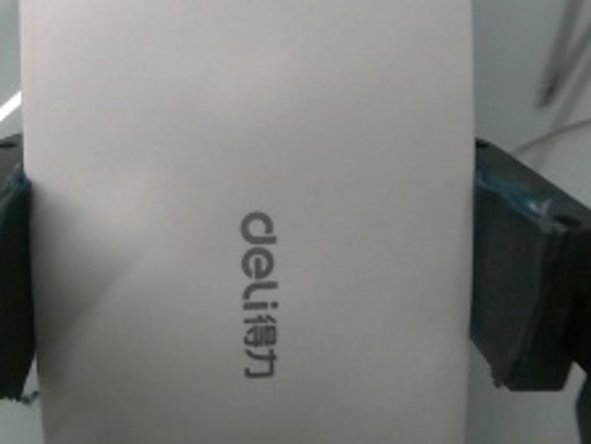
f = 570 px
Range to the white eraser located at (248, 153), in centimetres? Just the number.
9.1

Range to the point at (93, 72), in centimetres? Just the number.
8.6

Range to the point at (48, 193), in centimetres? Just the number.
8.6

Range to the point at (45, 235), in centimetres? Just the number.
8.7

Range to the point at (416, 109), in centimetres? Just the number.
9.4

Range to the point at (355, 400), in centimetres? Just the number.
9.9

